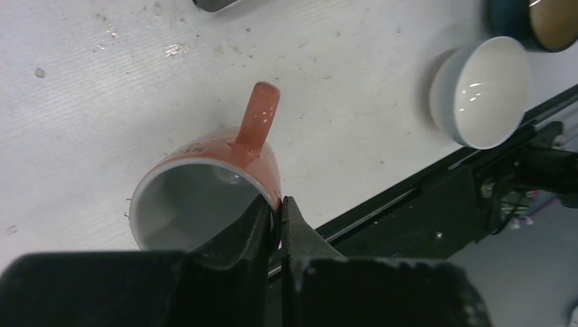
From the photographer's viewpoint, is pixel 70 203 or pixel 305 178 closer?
pixel 70 203

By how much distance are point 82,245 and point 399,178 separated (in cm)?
34.8

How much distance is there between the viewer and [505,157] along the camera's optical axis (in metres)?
0.435

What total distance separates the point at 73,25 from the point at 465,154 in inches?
18.42

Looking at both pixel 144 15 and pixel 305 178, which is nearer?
pixel 144 15

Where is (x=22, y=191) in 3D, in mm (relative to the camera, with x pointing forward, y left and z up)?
(231, 210, -19)

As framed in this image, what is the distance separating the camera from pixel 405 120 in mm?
358

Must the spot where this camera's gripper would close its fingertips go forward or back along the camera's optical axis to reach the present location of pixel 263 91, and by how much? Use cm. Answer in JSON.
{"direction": "back", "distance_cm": 2.1}

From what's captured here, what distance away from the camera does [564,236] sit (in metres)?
0.572

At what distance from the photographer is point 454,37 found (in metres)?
0.357

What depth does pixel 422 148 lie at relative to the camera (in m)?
0.379

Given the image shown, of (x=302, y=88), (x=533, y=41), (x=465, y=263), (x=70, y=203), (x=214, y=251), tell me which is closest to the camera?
(x=214, y=251)

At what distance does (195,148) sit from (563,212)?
70.7cm

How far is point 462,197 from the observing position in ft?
1.402

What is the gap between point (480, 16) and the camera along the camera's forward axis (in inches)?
14.38

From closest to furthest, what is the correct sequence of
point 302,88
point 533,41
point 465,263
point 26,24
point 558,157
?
point 26,24 < point 302,88 < point 533,41 < point 558,157 < point 465,263

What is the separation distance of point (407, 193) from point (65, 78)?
15.14 inches

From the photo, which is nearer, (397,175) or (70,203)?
(70,203)

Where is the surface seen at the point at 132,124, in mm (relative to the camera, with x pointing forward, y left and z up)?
(249, 132, 36)

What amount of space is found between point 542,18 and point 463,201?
0.822 feet

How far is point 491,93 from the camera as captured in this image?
1.142ft

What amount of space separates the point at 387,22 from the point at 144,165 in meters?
0.289

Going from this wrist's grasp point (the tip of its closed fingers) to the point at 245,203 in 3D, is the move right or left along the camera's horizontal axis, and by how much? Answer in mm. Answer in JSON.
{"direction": "left", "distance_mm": 22}

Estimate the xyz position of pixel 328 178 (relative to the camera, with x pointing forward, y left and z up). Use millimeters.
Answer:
(335, -46, -13)

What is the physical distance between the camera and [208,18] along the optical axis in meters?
0.253

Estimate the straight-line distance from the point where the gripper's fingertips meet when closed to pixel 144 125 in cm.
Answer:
16.6

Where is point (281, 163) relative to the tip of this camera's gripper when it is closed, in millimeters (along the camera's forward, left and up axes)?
(160, 1, 20)
